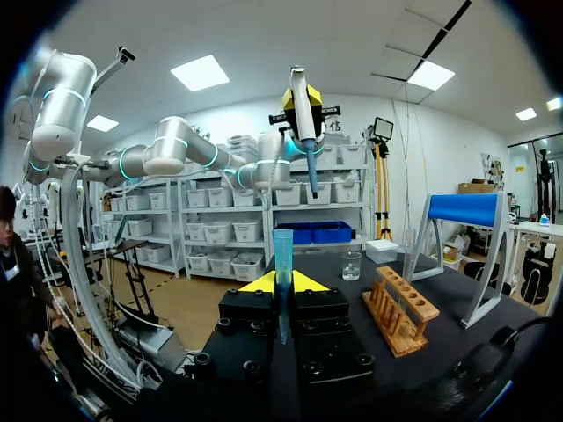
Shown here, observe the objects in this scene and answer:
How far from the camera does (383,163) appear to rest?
203.3cm

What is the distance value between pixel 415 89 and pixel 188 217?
4.102 metres

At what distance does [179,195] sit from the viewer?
7.067ft

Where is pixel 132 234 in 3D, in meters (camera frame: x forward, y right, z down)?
(2.288, -2.547, 0.481)

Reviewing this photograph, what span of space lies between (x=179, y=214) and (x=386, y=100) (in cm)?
355.4

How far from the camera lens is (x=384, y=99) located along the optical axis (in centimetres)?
236.4

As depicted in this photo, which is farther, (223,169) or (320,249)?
(320,249)

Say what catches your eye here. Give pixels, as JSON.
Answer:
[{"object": "clear blue-tinted tapered tube", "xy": [283, 251]}]

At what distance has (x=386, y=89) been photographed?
2.099 metres

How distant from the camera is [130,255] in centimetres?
237.6

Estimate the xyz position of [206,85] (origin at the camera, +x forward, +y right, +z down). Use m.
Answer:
(1.970, -1.072, -1.626)

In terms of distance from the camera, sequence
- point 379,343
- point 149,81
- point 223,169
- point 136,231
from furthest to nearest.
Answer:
point 136,231
point 149,81
point 223,169
point 379,343

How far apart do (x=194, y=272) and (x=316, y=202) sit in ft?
5.856

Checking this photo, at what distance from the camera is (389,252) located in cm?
64.3

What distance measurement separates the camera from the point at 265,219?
80.85 inches

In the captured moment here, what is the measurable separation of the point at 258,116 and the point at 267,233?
1.751 m

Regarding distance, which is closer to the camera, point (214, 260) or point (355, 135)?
point (214, 260)

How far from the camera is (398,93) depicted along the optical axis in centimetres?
213.5
